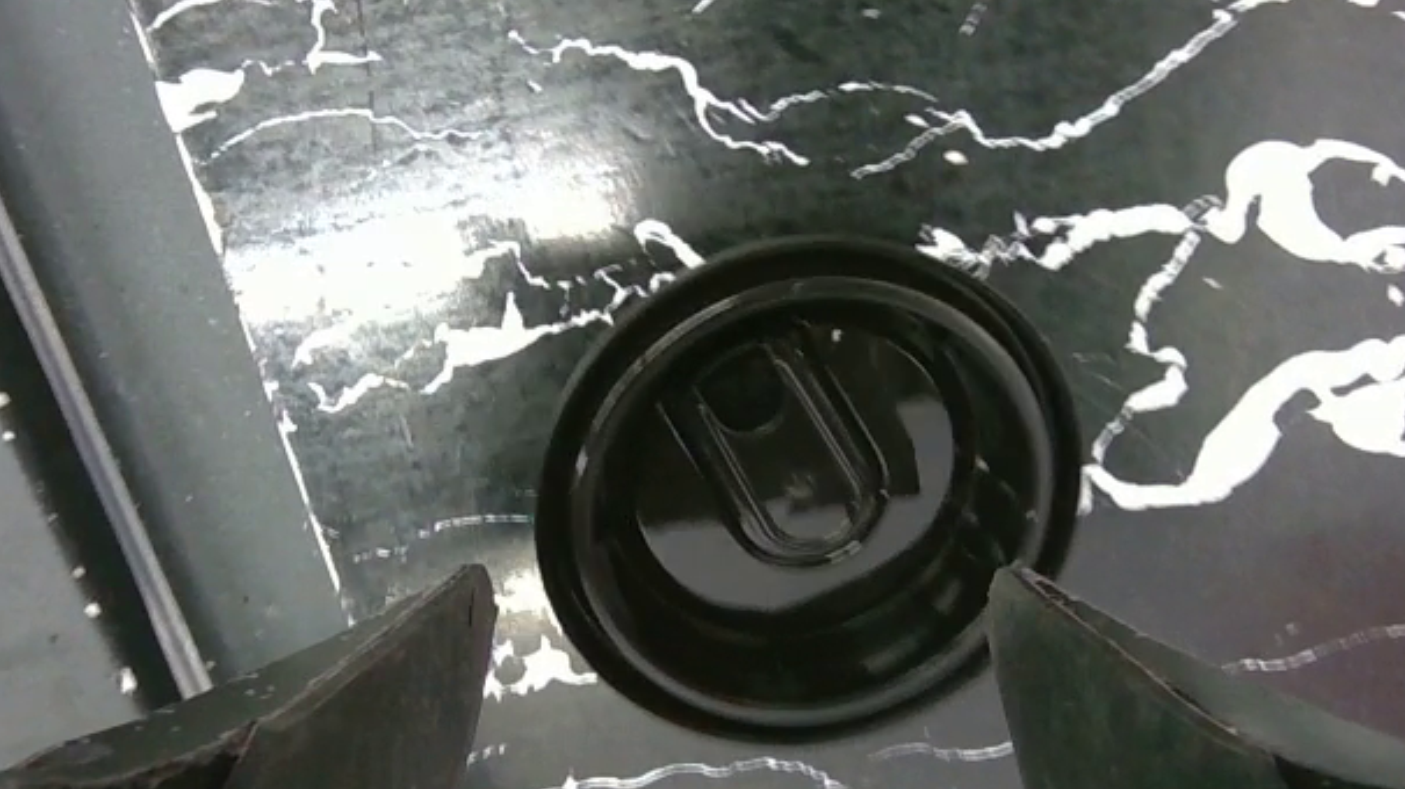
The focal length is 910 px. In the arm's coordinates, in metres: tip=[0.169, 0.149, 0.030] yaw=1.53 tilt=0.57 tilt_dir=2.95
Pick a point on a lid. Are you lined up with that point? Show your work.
Lid: pixel (809, 446)
Going straight down, the gripper lands at: (726, 532)
Gap right in the image ≈ 0.015 m
Gap up in the image ≈ 0.017 m
Image right, in the arm's axes = (cos(yaw), sin(yaw)) = (cos(1.53), sin(1.53)) = (0.041, 0.999)
Image up, in the arm's axes = (-sin(yaw), cos(yaw)) = (-0.999, 0.041)
Move = gap right * image right + gap up * image up = 0.015 * (0.041, 0.999) + 0.017 * (-0.999, 0.041) = (-0.016, 0.016) m
Goal = tip + move = (0.169, 0.149) + (-0.016, 0.016) = (0.153, 0.165) m
Distance to move = sqrt((-0.016)^2 + 0.016^2) = 0.023 m
Lined up (within 0.02 m)? 0.023 >= 0.02, so no
